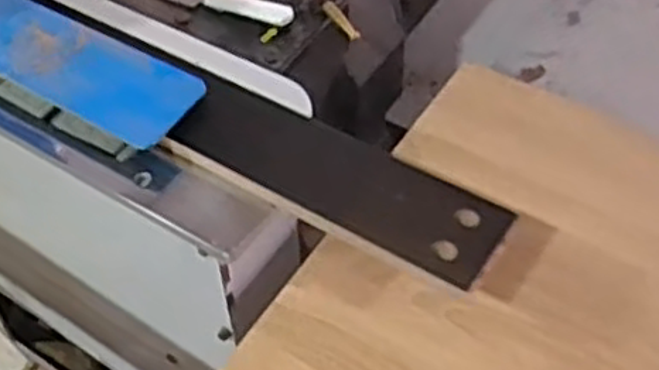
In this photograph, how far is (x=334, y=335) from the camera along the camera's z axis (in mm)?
725

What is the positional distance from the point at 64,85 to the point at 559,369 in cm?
43.9

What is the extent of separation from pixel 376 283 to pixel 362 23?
29.5cm

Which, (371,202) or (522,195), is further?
(522,195)

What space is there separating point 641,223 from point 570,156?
8.8cm

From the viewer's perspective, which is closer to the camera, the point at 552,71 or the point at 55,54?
the point at 55,54

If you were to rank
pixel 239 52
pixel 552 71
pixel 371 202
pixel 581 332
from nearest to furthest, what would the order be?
pixel 371 202 → pixel 581 332 → pixel 239 52 → pixel 552 71

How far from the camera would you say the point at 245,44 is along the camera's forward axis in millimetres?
811

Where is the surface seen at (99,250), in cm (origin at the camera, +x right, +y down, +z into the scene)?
(-23.2, 6.7, 90.4)

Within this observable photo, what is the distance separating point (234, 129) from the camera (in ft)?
2.30

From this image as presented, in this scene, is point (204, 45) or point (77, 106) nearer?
point (77, 106)

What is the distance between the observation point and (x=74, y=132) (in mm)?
724

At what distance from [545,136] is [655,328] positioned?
205mm

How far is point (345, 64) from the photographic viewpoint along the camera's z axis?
903 mm

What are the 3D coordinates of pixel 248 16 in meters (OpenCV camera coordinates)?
(-0.076, -0.156, 0.842)

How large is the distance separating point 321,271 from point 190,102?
0.18m

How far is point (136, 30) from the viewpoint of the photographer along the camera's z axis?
2.630 ft

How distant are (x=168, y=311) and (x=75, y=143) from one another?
0.23 m

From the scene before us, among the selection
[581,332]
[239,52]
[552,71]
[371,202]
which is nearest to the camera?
[371,202]

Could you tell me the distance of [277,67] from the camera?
801 millimetres

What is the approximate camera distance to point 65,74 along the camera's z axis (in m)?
0.72

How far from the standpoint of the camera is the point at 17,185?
2.904ft

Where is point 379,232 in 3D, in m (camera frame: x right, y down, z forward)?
(0.034, 0.033, 0.652)
